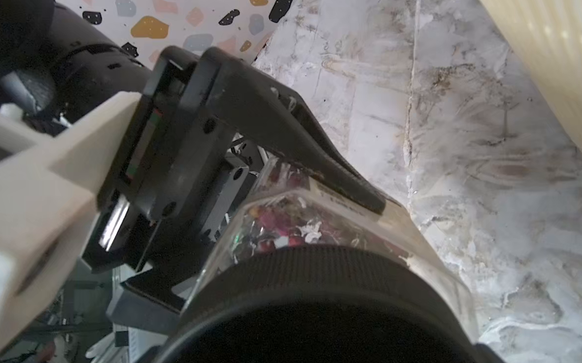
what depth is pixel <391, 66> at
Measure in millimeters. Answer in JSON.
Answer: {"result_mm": 388}
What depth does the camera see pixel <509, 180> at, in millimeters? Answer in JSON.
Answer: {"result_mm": 269}
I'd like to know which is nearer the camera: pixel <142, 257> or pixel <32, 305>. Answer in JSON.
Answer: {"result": "pixel <32, 305>"}
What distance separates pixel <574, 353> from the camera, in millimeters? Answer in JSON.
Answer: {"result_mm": 218}
